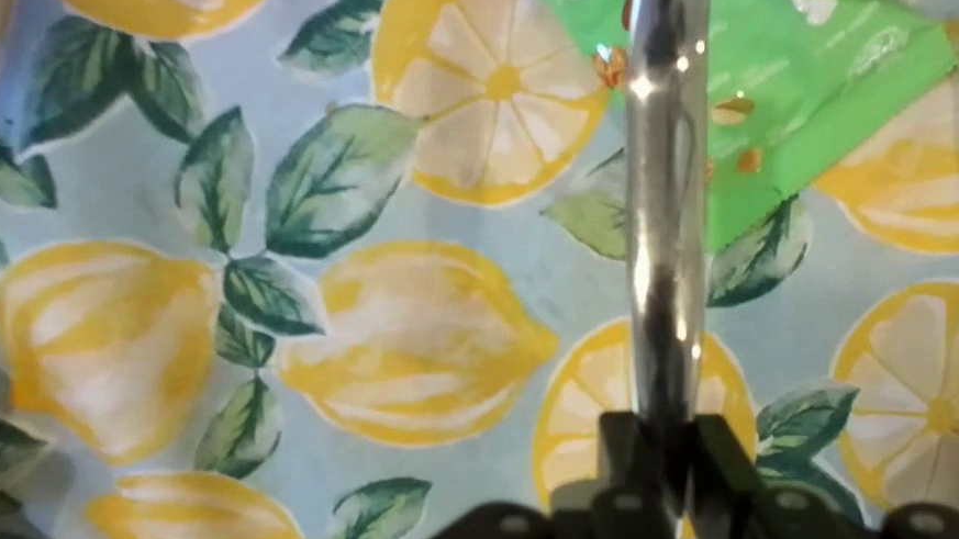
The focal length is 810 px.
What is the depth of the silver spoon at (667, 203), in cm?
16.4
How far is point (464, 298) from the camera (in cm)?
25.6
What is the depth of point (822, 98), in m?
0.231
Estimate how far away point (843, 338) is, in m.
0.253
